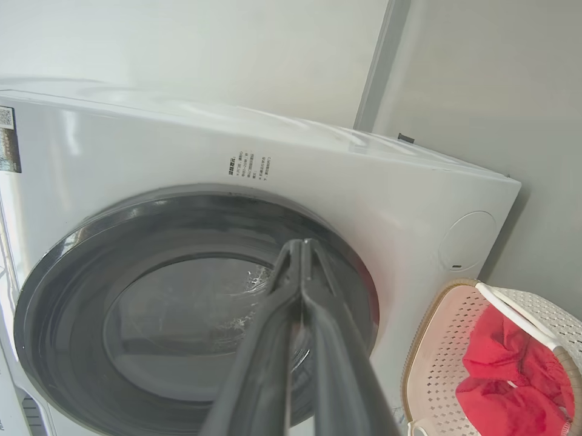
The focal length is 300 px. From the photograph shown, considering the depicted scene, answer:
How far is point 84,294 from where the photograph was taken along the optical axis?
38.4cm

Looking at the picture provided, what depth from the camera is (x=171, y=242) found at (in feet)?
1.254

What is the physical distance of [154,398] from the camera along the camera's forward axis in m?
0.495

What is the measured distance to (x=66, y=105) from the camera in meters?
0.323

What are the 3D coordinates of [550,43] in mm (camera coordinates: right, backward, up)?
(418, -451, 285)

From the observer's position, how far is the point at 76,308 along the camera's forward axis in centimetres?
38.7

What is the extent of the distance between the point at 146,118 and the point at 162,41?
0.598m

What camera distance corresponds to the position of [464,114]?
631 millimetres

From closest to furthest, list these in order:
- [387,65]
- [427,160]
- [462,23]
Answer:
[427,160]
[462,23]
[387,65]

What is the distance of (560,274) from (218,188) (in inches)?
19.55

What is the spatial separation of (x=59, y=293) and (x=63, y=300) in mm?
12

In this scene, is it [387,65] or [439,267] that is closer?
[439,267]

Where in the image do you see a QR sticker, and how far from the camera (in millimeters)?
(3, 115), 314 millimeters

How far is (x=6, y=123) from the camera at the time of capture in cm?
31.7

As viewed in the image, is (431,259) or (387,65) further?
(387,65)

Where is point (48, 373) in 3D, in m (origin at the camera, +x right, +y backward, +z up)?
(-0.329, -0.399, -0.212)

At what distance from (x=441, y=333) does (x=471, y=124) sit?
0.435m

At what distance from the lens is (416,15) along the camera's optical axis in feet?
2.851
